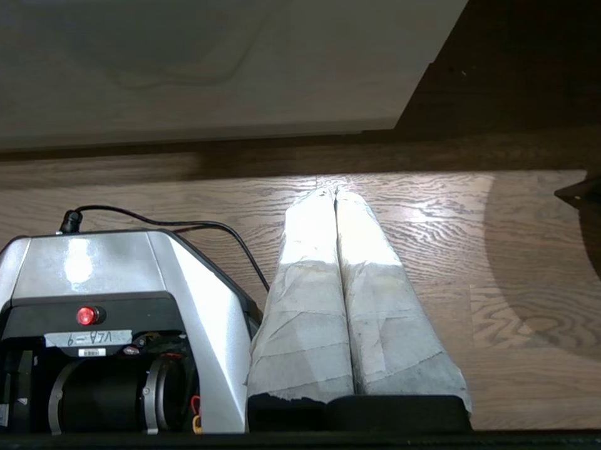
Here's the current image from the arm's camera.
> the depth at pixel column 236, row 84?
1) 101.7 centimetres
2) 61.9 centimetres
2) 61.9 centimetres
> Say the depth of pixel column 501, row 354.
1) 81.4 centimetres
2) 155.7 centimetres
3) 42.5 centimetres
1) 81.4 centimetres
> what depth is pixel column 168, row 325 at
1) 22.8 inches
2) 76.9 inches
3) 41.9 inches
1) 22.8 inches
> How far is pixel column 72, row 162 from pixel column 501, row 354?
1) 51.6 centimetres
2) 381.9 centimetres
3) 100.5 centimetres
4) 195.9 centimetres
3) 100.5 centimetres
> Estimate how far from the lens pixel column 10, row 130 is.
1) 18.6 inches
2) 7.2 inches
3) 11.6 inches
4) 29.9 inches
4) 29.9 inches
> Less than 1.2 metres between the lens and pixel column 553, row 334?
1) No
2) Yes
2) Yes
